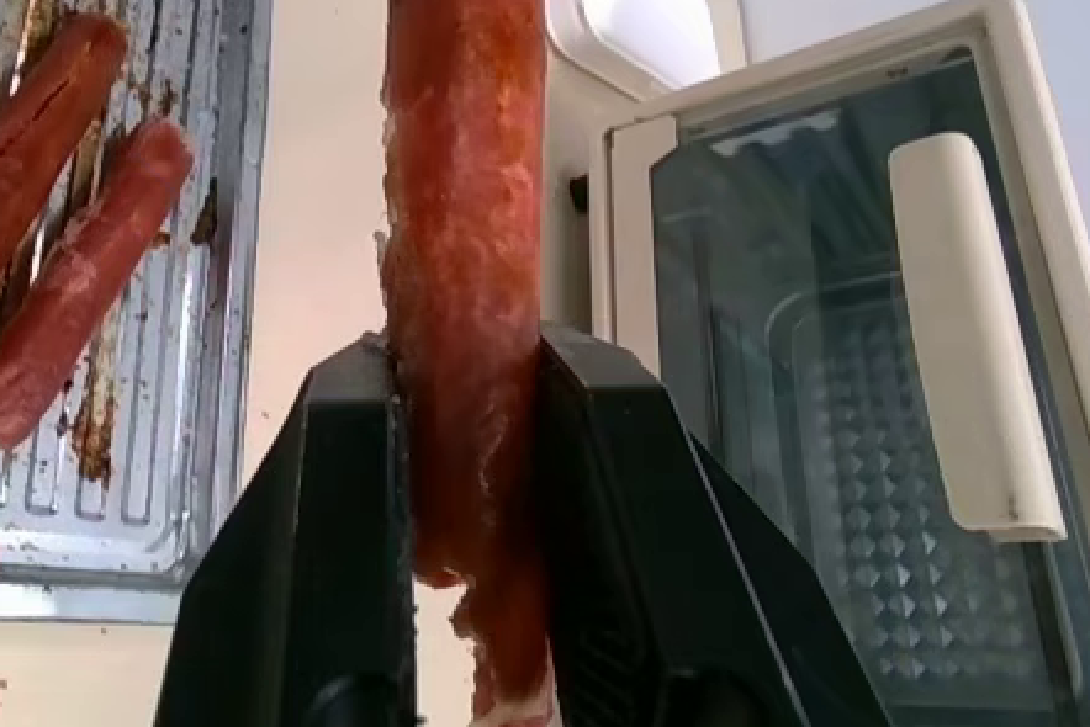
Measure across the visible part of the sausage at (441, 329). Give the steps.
Real span ≈ 1.4 cm
Edges: (388, 330), (539, 328)
Span in the image = √((539 - 388)² + (330 - 328)²) = 151 px
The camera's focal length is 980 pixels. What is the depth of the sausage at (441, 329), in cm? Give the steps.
Depth = focal length · real span / span in the image = 980 · 1.4 / 151 = 9.1 cm
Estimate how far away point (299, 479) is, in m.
0.070
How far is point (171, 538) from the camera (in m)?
0.234
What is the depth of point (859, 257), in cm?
36.7
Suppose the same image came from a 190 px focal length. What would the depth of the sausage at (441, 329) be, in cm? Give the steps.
Depth = focal length · real span / span in the image = 190 · 1.4 / 151 = 1.8 cm
